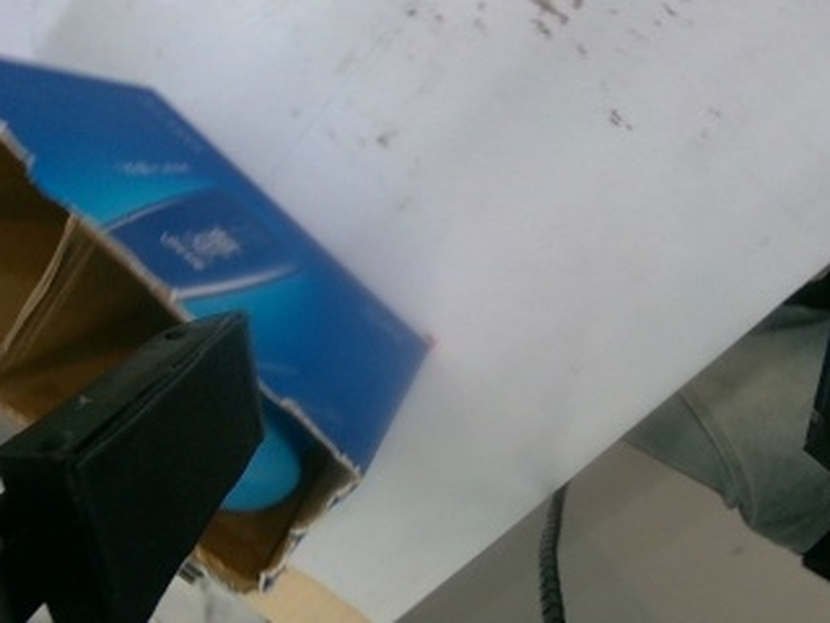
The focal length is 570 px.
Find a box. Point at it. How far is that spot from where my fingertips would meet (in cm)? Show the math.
Where the fingertips would meet: pixel (526, 349), depth ~ 11.4 cm
Box: pixel (107, 237), depth ~ 22.1 cm
Forward = object depth - fingertip depth = 22.1 - 11.4 = 10.7 cm
Right of the fingertips ~ -15.6 cm
Down from the fingertips ~ -3.7 cm
Straight-line distance = sqrt(forward**2 + right**2 + down**2) = sqrt(10.7**2 + (-15.6)**2 + (-3.7)**2) = 19.3 cm
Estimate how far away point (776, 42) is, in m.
0.322
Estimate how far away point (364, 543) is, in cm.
43.9
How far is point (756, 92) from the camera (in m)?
0.330
